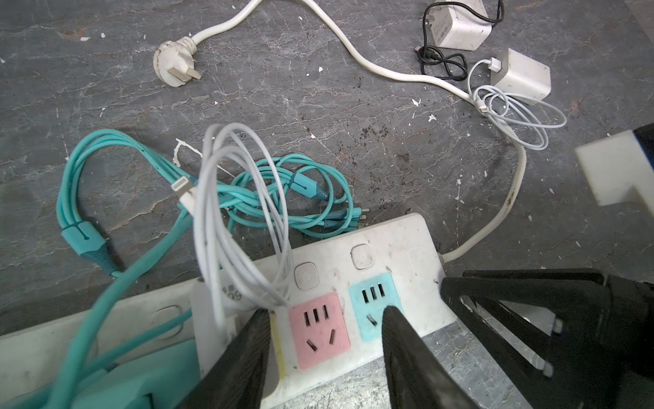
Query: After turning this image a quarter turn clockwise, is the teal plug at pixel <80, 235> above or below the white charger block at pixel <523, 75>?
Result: Above.
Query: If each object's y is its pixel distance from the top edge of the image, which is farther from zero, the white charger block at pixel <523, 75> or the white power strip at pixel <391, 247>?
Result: The white power strip.
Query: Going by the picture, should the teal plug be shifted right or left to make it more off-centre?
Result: Left.
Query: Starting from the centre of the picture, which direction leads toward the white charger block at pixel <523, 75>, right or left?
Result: Right.
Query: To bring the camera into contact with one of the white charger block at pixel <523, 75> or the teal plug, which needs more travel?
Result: The white charger block.
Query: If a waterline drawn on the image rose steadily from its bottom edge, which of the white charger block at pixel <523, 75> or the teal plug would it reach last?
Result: The white charger block.
